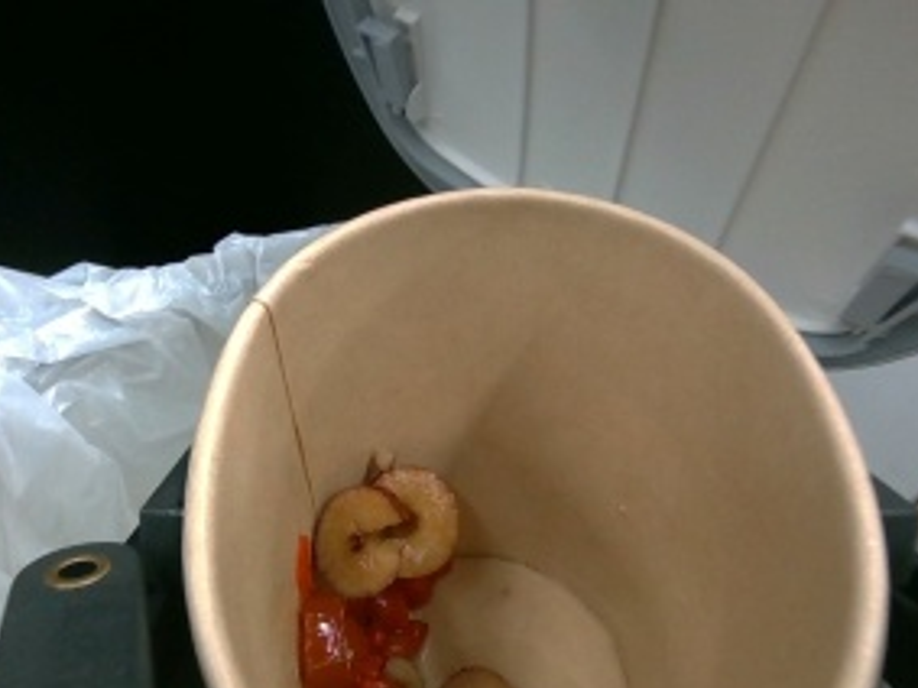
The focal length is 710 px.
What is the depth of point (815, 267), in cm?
17.6
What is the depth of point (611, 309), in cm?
10.0
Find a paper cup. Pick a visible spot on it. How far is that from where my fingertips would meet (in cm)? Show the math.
Where the fingertips would meet: pixel (488, 430), depth ~ 11.2 cm
Paper cup: pixel (527, 488), depth ~ 14.1 cm
Forward = object depth - fingertip depth = 14.1 - 11.2 = 2.9 cm
Right of the fingertips ~ 1.0 cm
Down from the fingertips ~ 1.3 cm
Distance = sqrt(forward**2 + right**2 + down**2) = sqrt(2.9**2 + 1.0**2 + 1.3**2) = 3.3 cm
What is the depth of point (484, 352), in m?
0.12
